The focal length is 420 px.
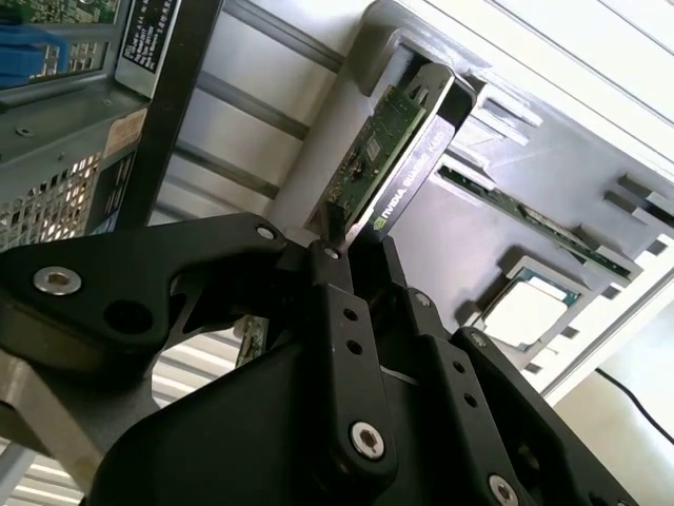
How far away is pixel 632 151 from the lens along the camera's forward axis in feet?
0.767

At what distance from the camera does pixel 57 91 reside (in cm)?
15.2

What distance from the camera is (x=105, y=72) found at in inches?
7.29

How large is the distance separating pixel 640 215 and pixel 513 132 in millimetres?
87

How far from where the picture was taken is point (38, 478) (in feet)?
1.232

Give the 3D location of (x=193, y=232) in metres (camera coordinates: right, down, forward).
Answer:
(-0.032, -0.004, 0.094)

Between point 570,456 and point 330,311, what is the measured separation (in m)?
0.055

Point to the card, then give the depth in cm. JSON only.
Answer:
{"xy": [384, 148], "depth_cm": 13.3}

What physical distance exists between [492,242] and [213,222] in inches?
7.77

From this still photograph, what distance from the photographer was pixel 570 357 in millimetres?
311

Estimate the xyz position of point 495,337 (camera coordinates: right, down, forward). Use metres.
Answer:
(0.106, 0.057, 0.275)

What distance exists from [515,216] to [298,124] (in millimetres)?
124

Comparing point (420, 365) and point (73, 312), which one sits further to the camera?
point (420, 365)

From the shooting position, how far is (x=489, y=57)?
21.0cm

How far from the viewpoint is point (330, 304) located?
91mm

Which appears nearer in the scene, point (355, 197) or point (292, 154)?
point (355, 197)

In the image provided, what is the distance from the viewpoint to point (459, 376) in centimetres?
8.8
